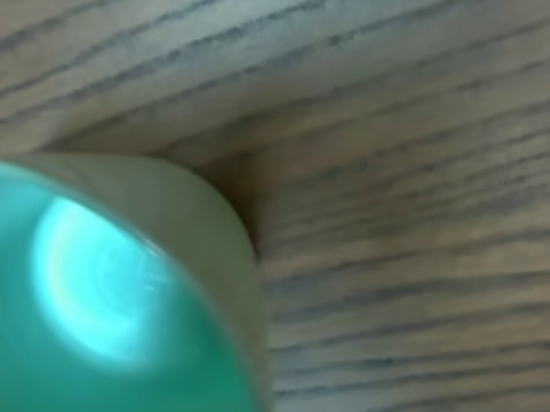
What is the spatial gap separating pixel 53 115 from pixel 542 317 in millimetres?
125

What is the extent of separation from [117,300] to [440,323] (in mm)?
77

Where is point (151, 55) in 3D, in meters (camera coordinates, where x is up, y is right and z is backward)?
(0.035, -0.029, -0.155)

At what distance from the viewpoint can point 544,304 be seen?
6.37 inches

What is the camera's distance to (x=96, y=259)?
15.7 cm

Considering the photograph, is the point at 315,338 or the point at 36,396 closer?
the point at 36,396

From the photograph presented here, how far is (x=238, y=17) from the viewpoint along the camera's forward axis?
0.500 feet

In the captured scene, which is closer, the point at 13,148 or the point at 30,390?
the point at 30,390

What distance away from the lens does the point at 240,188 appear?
0.523 ft

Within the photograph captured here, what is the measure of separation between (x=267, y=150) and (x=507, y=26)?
58 mm

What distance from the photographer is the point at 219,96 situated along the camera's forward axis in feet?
0.511

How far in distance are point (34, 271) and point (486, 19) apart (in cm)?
11.5

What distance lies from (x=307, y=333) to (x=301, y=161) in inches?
1.67

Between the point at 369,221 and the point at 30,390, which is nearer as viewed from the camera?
the point at 30,390

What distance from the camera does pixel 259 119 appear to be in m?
0.157

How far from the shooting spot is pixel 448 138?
0.156 m

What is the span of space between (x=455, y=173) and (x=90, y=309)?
90mm

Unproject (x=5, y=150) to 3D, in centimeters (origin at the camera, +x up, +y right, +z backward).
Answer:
(1.3, -6.5, -16.0)

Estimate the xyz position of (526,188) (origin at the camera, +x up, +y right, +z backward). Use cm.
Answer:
(0.4, 5.6, -15.7)

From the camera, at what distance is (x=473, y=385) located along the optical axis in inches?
6.55

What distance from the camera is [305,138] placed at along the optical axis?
0.157m
